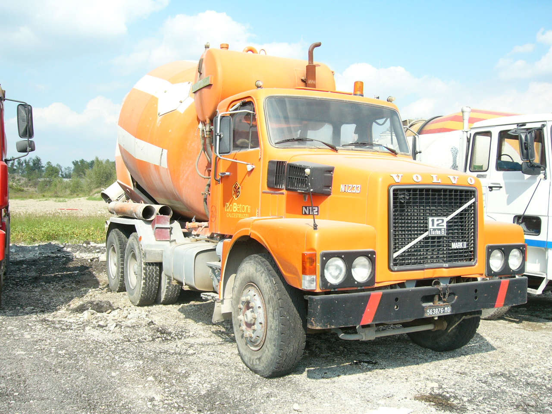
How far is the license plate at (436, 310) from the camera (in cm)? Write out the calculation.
Edge pixels: (424, 311), (451, 309)
Physical size ≈ 22.4 cm
Apparent size = √((451 − 424)² + (311 − 309)²) = 27 px
Focal length ≈ 560 px
Distance = focal length × physical size / apparent size = 560 × 22.4 / 27 = 464.6 cm
